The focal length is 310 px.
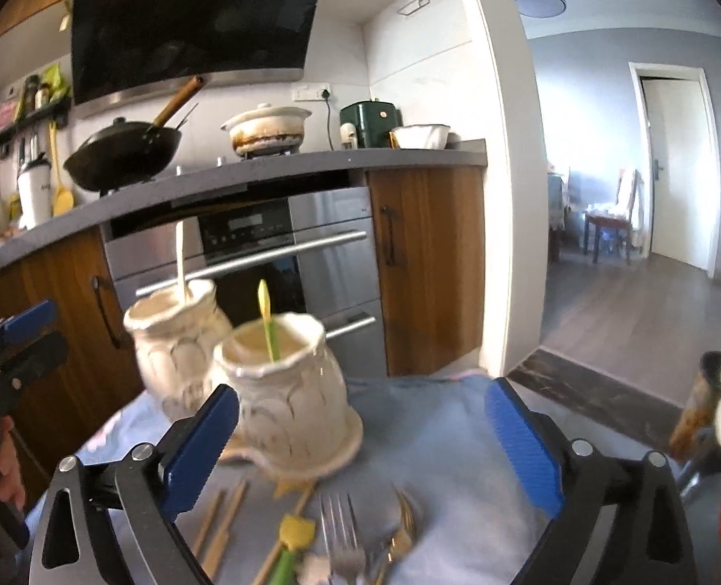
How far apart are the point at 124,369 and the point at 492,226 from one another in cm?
109.3

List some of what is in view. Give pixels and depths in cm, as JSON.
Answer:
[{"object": "pot", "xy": [267, 128], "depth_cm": 74.1}, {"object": "light blue cloth", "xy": [444, 445], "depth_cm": 23.7}, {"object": "grey counter", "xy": [272, 168], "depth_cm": 56.0}, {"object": "steel oven", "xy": [262, 259], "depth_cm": 57.9}, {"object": "silver fork", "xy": [343, 535], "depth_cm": 16.8}, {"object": "gold fork", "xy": [401, 530], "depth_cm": 15.4}]

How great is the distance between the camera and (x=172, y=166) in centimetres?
92.5

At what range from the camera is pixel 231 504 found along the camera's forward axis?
0.19m

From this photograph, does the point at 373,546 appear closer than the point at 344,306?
Yes

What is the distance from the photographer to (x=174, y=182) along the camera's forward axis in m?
0.47

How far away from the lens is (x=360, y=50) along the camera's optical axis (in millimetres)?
1146

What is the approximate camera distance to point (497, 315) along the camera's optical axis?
3.361 feet

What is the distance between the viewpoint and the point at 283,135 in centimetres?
76.9

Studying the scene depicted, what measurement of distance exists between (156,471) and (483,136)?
3.468 ft

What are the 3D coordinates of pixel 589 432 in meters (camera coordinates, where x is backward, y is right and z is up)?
(-0.704, 0.719, -0.434)

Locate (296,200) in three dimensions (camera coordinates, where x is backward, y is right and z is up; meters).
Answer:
(-0.630, -0.137, 0.195)

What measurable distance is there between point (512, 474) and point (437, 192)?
2.532 ft

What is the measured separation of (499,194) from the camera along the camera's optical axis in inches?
34.45

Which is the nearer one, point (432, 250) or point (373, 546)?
point (373, 546)

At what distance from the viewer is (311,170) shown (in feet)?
1.98

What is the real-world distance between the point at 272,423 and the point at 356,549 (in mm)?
107

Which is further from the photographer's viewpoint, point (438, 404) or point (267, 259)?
point (267, 259)
